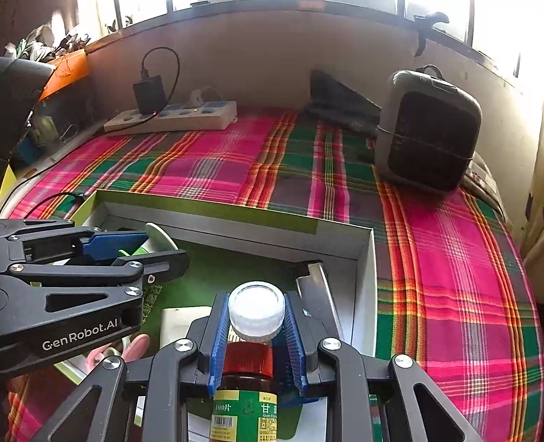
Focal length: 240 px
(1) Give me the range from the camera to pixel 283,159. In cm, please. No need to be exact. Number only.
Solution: 28
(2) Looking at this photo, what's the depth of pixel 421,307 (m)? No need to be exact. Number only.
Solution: 0.15
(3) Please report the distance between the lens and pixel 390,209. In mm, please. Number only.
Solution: 223
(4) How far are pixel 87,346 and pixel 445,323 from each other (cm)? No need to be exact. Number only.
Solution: 21
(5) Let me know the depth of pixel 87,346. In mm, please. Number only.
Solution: 55
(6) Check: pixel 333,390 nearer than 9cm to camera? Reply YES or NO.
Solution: YES
